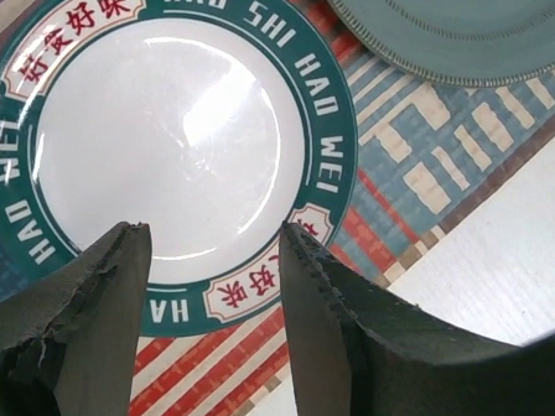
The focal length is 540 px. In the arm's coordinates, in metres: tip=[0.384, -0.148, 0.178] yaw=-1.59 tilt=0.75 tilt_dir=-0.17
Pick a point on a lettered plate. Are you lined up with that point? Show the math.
Lettered plate: at (167, 131)
Spot straight below the gripper: (175, 163)
Gap right in the picture: about -0.004 m
Gap up in the picture: about 0.018 m
Picture right, in the arm's axes = (cos(yaw), sin(yaw)) = (cos(-1.59), sin(-1.59)) = (-0.019, -1.000)
Picture up, in the arm's axes = (-sin(yaw), cos(yaw)) = (1.000, -0.019)
Move = gap right * picture right + gap up * picture up = -0.004 * (-0.019, -1.000) + 0.018 * (1.000, -0.019) = (0.018, 0.004) m
New position = tip + move = (0.384, -0.148) + (0.018, 0.004) = (0.402, -0.144) m
Length of the move = sqrt(0.018^2 + 0.004^2) = 0.018 m
Lined up (within 0.02 m)? 0.018 < 0.02, so yes
